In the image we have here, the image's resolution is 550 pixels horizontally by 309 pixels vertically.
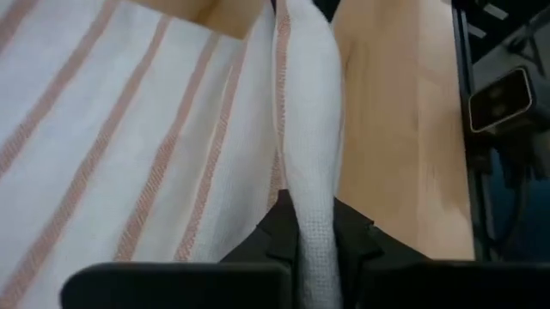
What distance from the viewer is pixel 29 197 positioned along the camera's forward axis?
129 millimetres

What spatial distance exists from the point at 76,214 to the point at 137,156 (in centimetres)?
3.9

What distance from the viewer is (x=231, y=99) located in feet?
0.592

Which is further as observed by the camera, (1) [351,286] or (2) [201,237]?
(2) [201,237]

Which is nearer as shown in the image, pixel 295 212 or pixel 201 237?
pixel 295 212

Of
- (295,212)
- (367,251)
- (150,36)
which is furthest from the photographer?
(150,36)

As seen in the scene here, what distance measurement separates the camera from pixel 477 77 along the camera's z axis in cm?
29.9

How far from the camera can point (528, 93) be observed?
0.204m

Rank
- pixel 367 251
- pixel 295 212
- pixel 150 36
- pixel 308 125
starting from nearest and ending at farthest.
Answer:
pixel 367 251 < pixel 295 212 < pixel 308 125 < pixel 150 36

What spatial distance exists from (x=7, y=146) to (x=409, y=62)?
309 millimetres

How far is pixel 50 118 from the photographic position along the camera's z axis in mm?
146

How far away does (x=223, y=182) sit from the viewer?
0.156m

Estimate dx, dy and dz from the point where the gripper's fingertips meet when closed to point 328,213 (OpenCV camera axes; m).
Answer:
(0.005, -0.003, -0.028)

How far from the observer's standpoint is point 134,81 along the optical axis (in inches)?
6.67

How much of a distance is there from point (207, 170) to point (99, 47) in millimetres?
104

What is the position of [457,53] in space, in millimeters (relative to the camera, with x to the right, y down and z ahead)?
(203, -118, 310)

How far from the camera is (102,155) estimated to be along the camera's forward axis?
14.6cm

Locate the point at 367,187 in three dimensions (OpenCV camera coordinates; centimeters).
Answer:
(6.3, 2.1, 19.6)

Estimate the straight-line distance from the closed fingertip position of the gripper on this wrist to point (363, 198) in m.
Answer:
0.096

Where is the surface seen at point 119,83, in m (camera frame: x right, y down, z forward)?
(-0.095, -0.045, 0.166)

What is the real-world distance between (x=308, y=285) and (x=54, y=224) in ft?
0.405

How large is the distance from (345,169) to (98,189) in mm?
150

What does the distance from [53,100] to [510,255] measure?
0.315 meters

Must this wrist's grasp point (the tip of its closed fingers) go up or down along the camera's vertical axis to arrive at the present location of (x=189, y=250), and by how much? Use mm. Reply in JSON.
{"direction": "down", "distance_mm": 27}

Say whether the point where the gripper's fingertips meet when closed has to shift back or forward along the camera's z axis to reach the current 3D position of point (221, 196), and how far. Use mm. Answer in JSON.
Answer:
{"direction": "forward", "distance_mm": 43}

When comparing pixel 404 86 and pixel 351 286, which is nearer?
pixel 351 286

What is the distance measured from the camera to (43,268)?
120 mm
